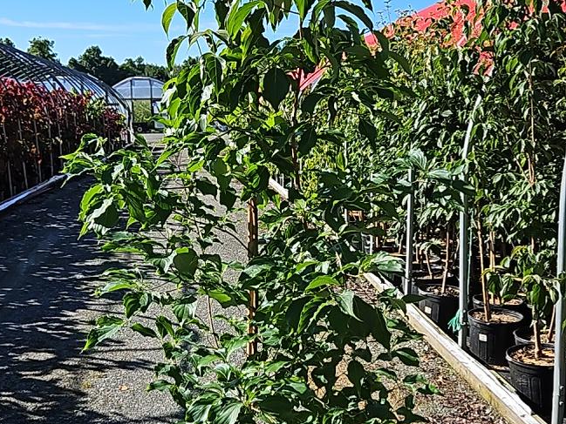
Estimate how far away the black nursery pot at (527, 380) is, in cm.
349.2
